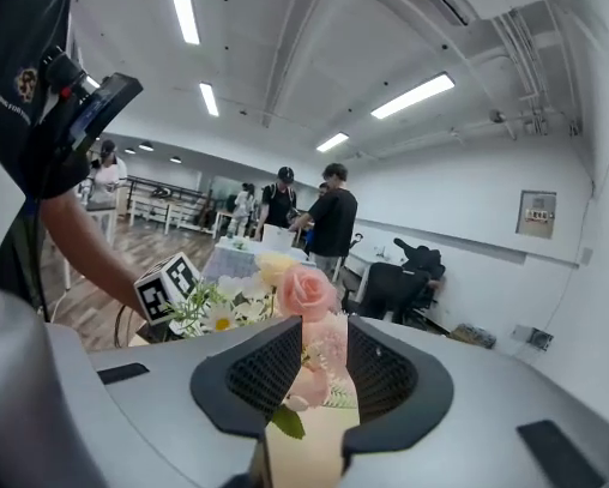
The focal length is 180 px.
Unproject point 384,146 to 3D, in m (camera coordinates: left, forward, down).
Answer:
(-1.671, 3.317, -2.061)

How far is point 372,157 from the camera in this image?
3.923 metres

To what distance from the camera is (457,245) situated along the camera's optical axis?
2133 mm

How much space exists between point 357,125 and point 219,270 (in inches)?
140.84

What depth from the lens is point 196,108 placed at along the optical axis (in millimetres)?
3856

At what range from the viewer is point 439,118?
2024mm

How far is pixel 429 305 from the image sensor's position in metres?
2.143

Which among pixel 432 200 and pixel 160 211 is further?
pixel 160 211

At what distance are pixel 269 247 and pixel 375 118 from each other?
2959mm

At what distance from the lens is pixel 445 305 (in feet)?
7.167

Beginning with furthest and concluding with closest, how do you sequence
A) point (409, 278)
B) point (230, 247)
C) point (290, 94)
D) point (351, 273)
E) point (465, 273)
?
point (351, 273), point (290, 94), point (465, 273), point (230, 247), point (409, 278)

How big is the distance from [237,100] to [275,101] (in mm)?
1210

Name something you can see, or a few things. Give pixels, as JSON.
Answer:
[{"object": "pink rose", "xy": [306, 290]}]

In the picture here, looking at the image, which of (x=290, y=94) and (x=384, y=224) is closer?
(x=290, y=94)

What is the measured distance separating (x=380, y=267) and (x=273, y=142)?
16.288ft

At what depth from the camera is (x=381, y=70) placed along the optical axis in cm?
170.6

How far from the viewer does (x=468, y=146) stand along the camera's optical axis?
1.908 meters

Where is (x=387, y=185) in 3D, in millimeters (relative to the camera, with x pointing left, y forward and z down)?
(-1816, 3595, -1282)
